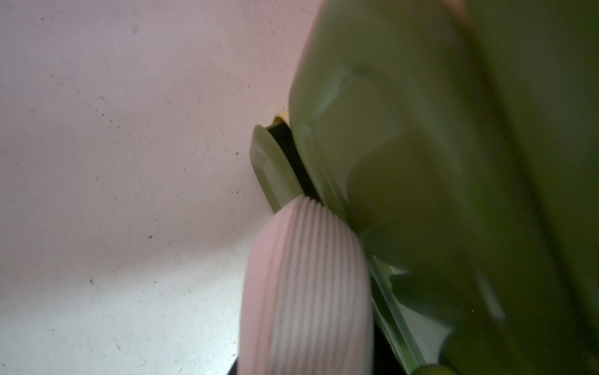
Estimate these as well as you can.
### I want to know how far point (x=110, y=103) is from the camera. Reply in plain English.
I'd estimate 151mm.

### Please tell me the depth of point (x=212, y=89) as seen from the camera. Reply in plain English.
It's roughly 166mm from the lens.

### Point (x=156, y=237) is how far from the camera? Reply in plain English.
The camera is 152mm from point (x=156, y=237).

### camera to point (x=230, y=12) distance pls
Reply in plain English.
The camera is 173mm from point (x=230, y=12).

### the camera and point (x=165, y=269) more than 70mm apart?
Yes

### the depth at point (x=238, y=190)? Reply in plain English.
Approximately 166mm.

